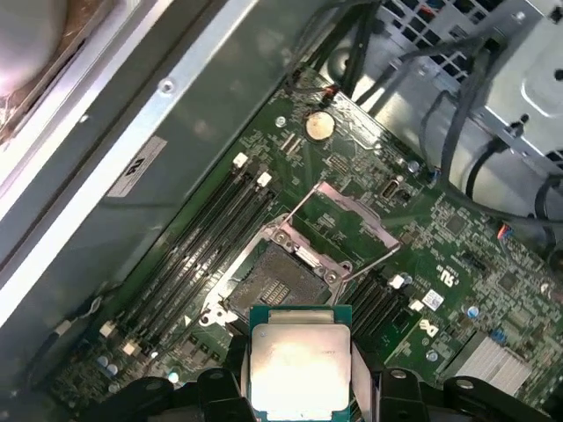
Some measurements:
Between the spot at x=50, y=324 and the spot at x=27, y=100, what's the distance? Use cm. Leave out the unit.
17.9

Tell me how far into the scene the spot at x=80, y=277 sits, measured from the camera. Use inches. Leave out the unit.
7.0

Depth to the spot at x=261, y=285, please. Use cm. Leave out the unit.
25.1

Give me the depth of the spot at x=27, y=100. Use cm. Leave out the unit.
26.4

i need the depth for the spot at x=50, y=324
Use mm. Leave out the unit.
191

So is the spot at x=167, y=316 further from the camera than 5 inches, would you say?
yes

